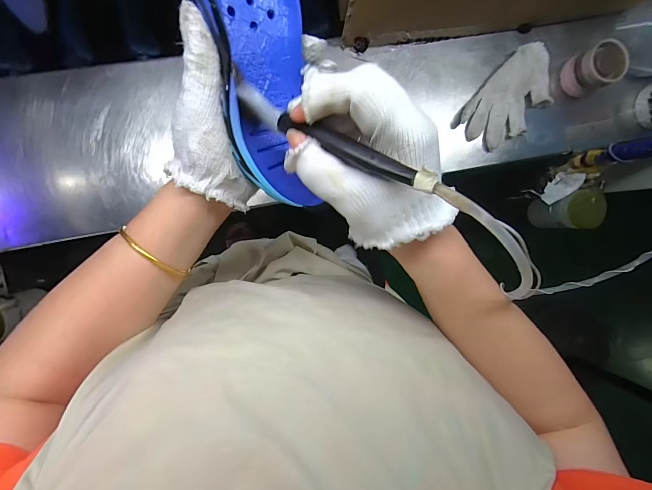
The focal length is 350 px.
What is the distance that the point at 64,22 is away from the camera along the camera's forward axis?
0.559 m

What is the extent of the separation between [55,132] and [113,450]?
0.544 meters

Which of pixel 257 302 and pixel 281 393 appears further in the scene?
pixel 257 302

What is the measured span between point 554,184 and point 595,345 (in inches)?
35.94

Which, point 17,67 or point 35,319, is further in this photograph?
point 17,67

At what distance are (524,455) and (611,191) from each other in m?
1.075

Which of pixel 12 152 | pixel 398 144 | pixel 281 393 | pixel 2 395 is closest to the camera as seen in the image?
pixel 281 393

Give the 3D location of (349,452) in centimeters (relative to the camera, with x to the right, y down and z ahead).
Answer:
(1.0, 9.0, 15.3)

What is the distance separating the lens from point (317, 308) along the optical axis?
0.770 feet

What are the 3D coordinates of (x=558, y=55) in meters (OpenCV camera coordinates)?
(0.398, -0.324, 0.586)

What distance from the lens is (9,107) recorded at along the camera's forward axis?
0.508 metres

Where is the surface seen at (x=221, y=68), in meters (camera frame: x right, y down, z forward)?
(-0.071, -0.120, 0.240)

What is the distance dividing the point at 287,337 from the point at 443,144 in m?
0.498

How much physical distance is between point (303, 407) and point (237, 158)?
18.2cm

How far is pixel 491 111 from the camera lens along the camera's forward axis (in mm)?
568

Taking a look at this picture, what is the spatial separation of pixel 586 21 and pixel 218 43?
70.1 centimetres

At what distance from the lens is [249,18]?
24.5 centimetres

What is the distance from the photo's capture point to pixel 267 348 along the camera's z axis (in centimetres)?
19.3

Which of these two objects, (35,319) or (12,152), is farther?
(12,152)

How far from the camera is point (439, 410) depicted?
0.590ft

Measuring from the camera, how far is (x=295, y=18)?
10.03 inches

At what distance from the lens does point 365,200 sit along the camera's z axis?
20.8 cm

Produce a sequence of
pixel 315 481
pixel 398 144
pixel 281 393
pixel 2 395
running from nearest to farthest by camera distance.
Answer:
pixel 315 481
pixel 281 393
pixel 398 144
pixel 2 395
